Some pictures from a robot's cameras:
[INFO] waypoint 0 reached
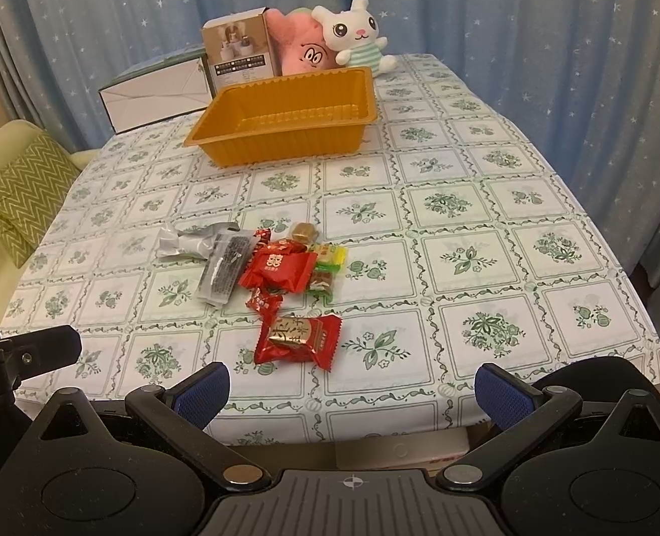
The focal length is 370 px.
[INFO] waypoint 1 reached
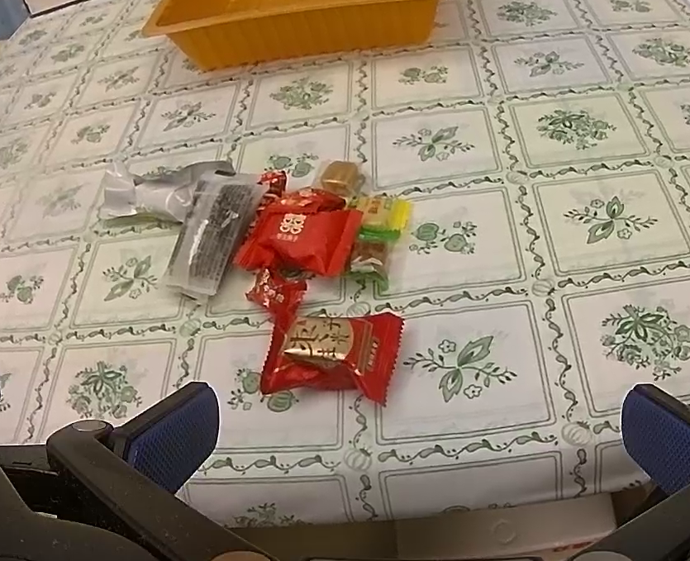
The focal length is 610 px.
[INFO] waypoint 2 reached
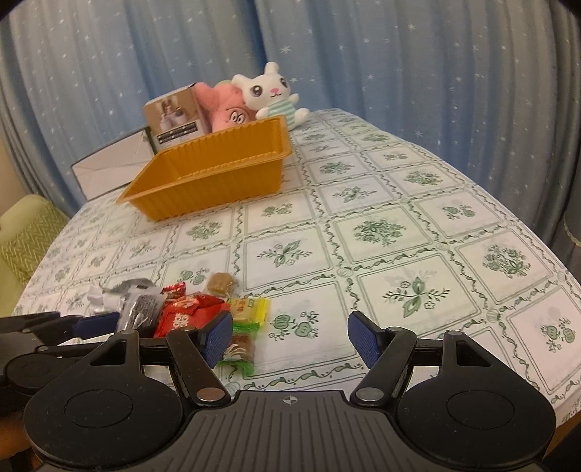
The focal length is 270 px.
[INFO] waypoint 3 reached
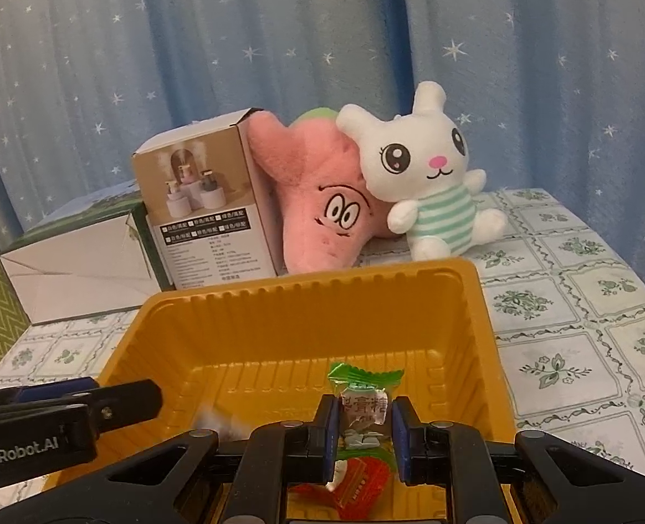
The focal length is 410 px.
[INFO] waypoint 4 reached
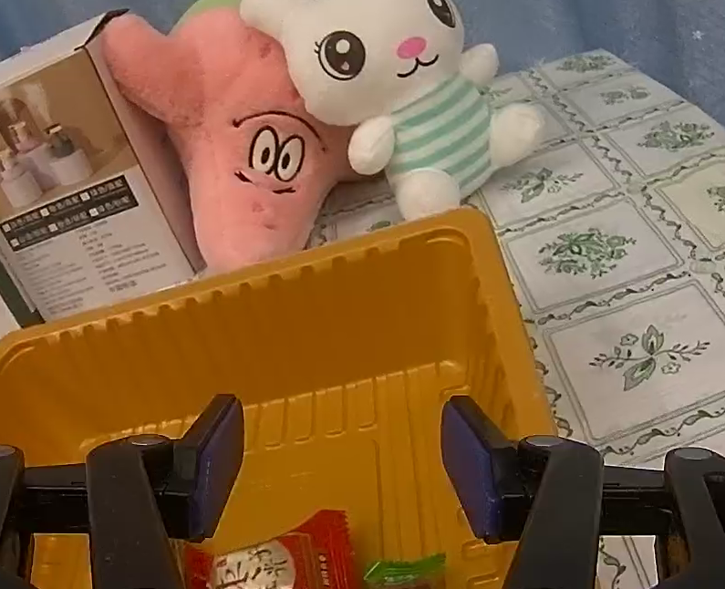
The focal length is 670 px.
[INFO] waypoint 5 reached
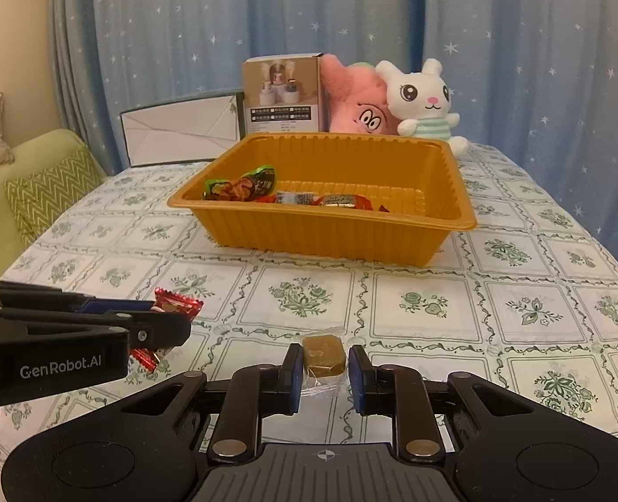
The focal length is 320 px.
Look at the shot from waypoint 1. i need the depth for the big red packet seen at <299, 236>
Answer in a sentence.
The distance from the camera to the big red packet seen at <299, 236> is 0.350 metres.
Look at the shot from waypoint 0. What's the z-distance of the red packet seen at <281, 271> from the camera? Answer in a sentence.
The distance from the camera to the red packet seen at <281, 271> comes out to 0.346 metres.
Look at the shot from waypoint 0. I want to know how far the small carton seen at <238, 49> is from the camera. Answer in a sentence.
The small carton seen at <238, 49> appears at a camera distance of 0.670 metres.
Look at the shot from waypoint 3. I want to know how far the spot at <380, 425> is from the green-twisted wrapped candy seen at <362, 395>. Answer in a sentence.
The green-twisted wrapped candy seen at <362, 395> lies at a distance from the spot at <380, 425> of about 0.012 metres.
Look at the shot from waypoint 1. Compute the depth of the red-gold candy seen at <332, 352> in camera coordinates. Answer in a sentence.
Along the camera's viewing axis, the red-gold candy seen at <332, 352> is 0.291 metres out.
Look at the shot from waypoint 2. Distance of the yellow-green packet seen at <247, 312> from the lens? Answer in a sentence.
The depth of the yellow-green packet seen at <247, 312> is 0.212 metres.
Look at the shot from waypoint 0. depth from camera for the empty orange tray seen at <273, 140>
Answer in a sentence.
Measured from the camera, the empty orange tray seen at <273, 140> is 0.489 metres away.
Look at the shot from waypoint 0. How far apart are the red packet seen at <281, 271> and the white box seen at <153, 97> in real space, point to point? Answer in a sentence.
The red packet seen at <281, 271> and the white box seen at <153, 97> sit about 0.633 metres from each other.
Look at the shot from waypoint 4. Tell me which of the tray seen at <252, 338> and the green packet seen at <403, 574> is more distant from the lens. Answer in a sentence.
Depth comparison of the tray seen at <252, 338> and the green packet seen at <403, 574>: the farther is the tray.
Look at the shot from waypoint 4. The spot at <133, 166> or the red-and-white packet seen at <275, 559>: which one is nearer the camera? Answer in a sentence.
Weighing the spot at <133, 166> against the red-and-white packet seen at <275, 559> for camera distance, the nearer is the red-and-white packet seen at <275, 559>.
